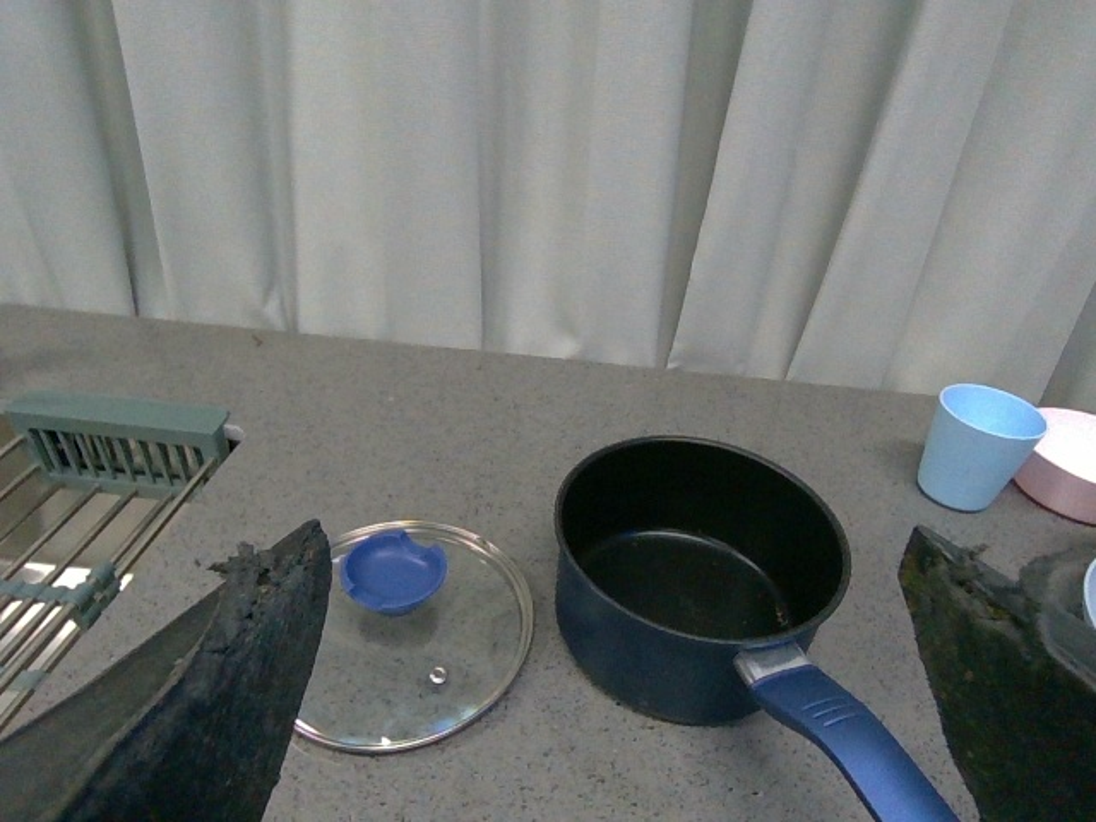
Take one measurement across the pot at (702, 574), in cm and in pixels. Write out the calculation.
True span ~ 13.9 cm
Edges: (726, 722), (825, 503)
Apparent span = sqrt((825 - 726)**2 + (722 - 503)**2) = 240 px
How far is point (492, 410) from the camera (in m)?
0.641
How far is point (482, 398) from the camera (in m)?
0.657
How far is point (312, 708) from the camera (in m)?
0.375
